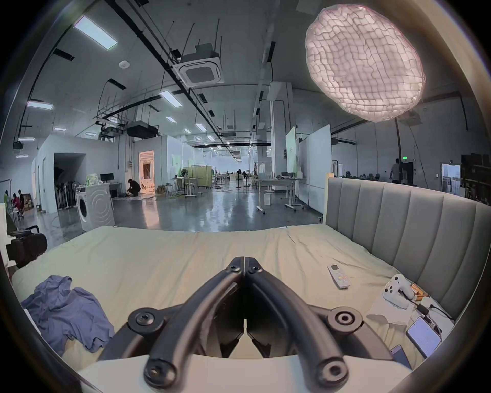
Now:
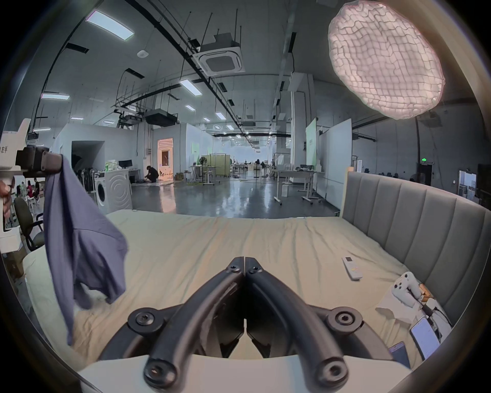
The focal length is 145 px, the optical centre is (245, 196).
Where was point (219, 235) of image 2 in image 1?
[200, 252]
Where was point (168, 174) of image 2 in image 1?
[150, 187]
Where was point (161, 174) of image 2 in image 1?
[143, 187]
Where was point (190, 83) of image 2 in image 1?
[171, 95]
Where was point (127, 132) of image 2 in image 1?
[109, 144]
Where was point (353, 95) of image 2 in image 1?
[330, 101]
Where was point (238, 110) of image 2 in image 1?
[218, 121]
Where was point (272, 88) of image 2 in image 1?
[251, 98]
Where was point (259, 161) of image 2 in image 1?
[241, 171]
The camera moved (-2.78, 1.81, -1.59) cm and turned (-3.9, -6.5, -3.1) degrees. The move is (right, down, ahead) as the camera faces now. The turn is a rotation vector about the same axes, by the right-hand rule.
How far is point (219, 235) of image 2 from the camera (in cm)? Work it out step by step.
Same point in image 1: (200, 252)
Lens distortion: small
Corrected for the turn = (200, 252) rotated by (3.9, 6.5, 3.1) degrees = (216, 238)
Parallax in x = 216 - 219 = -3 px, too small to triangulate
Depth: about 74.5 cm
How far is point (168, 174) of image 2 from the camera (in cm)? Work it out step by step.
Same point in image 1: (150, 187)
Lens distortion: too large to triangulate
Depth: about 699.6 cm
